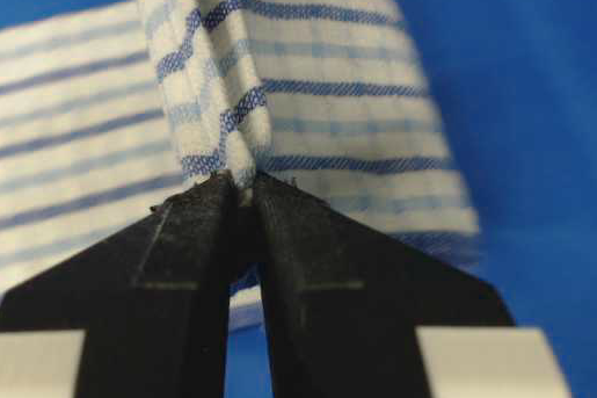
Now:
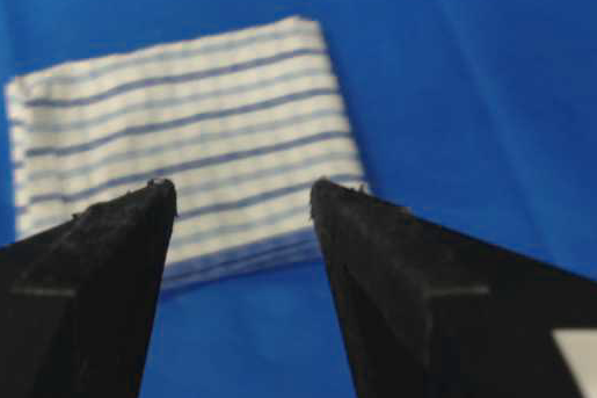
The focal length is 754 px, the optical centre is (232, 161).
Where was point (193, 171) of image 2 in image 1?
[102, 207]
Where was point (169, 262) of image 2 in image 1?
hidden
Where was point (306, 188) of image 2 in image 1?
hidden
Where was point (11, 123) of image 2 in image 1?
out of view
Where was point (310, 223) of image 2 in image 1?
hidden
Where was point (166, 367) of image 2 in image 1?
out of view
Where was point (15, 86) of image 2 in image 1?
out of view
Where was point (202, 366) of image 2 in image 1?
out of view
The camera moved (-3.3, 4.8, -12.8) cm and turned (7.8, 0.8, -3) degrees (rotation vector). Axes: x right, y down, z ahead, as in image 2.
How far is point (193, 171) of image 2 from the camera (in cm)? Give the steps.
Same point in image 1: (102, 207)
Lens distortion: small
With the camera's turn undone = (102, 207) rotated by (-7.8, -0.8, 3) degrees = (84, 304)
Parallax in y = 304 - 171 = 133 px
Pixels from centre = 304 - 161 = 143 px
Depth = (focal length * move down - pixels from centre * move ahead) / parallax = (754 * 4.8 - 143 * (-12.8)) / 133 = (3619.2 - (-1830.4)) / 133 = 5449.6 / 133 = 41.0 cm
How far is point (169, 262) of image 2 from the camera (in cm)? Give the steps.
Same point in image 1: hidden, so can't triangulate
Depth by eye: about 38.3 cm
